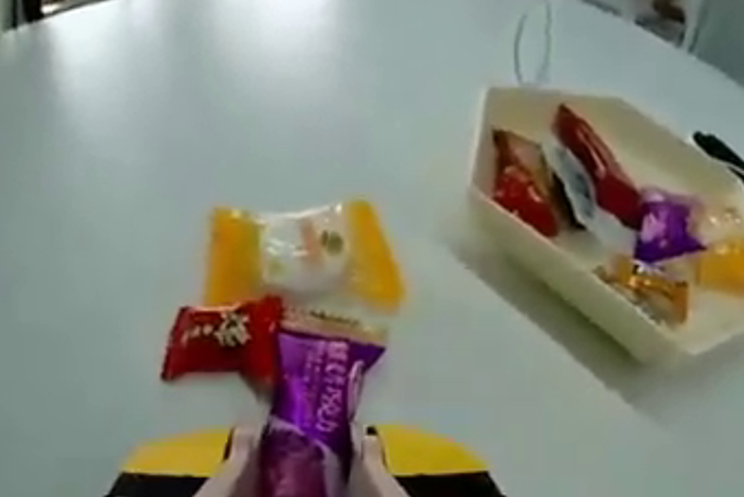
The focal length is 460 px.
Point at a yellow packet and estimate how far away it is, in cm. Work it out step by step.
Pixel: (320, 252)
Edges: (208, 248), (392, 257)
Size in pixels = sqrt((392 - 208)**2 + (257 - 248)**2) = 184 px
Real size ~ 7.3 cm
Distance = focal length * real size / size in pixels = 460 * 7.3 / 184 = 18.2 cm
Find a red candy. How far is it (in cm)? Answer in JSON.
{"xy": [213, 338], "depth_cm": 14.8}
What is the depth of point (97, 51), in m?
0.385
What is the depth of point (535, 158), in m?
0.227
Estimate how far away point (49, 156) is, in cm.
24.9
